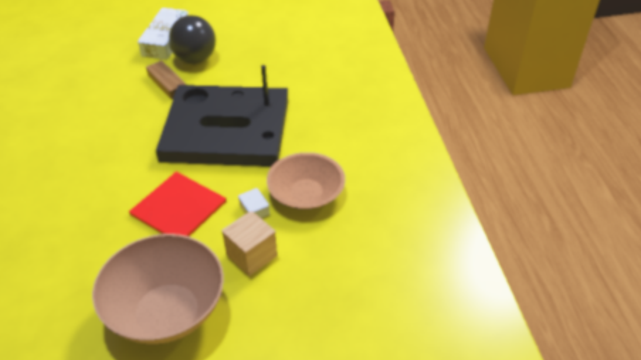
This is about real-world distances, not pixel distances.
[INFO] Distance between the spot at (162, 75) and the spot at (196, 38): 7 centimeters
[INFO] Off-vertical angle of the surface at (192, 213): 90 deg
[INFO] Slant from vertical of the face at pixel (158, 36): 89 deg
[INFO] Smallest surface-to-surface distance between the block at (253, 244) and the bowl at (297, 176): 4 centimeters
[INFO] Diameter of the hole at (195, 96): 3 centimeters
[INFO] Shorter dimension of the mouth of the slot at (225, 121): 2 centimeters
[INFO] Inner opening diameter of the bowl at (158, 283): 12 centimeters
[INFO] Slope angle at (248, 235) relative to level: 0 deg
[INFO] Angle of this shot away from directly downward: 45 deg
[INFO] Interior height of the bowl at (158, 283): 4 centimeters
